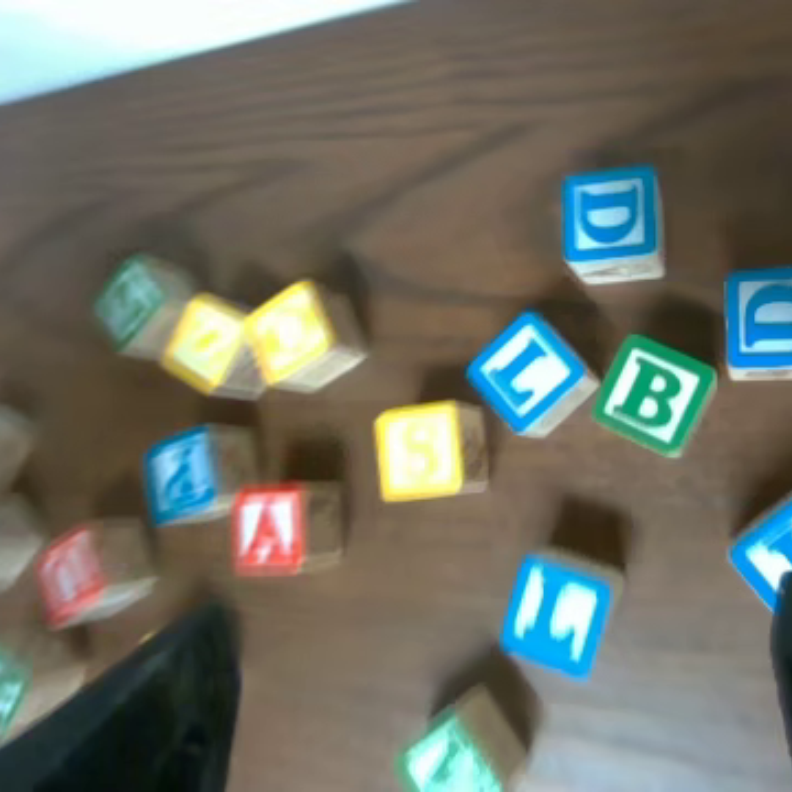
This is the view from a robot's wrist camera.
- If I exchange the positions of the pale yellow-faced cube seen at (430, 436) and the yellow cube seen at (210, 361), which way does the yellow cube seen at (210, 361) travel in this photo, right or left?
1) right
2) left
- 1
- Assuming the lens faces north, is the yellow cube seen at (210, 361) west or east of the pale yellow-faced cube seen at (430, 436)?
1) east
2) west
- 2
